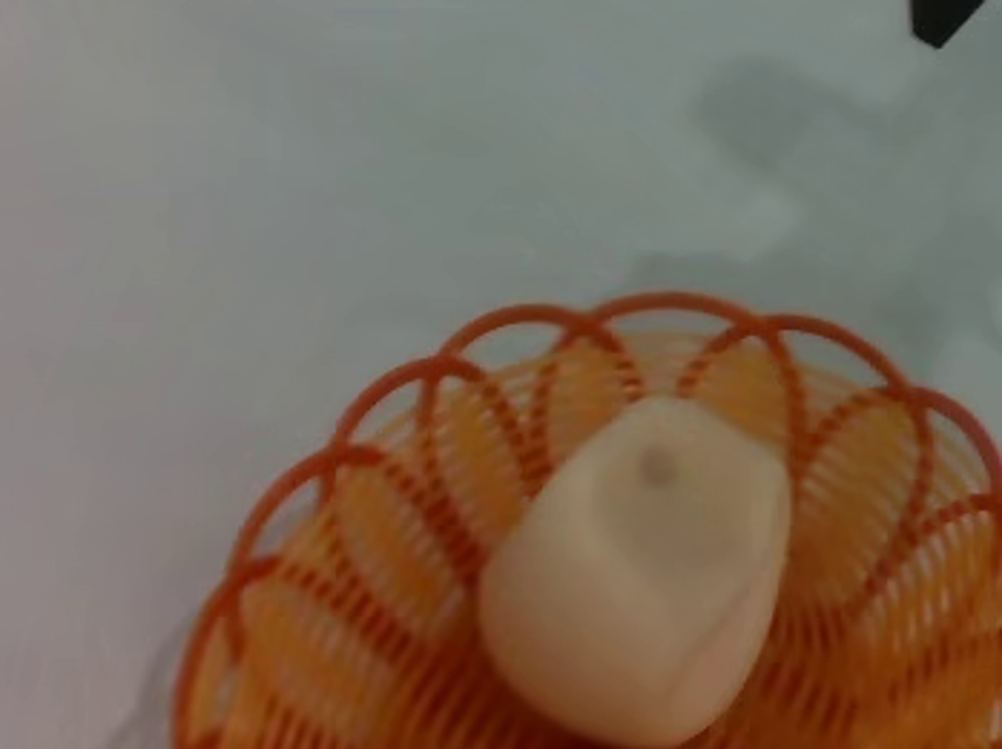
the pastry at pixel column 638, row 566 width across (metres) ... 0.049
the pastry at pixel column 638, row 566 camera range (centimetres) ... 30.8
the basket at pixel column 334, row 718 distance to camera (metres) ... 0.303
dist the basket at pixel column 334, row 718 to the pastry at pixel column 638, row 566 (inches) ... 2.3
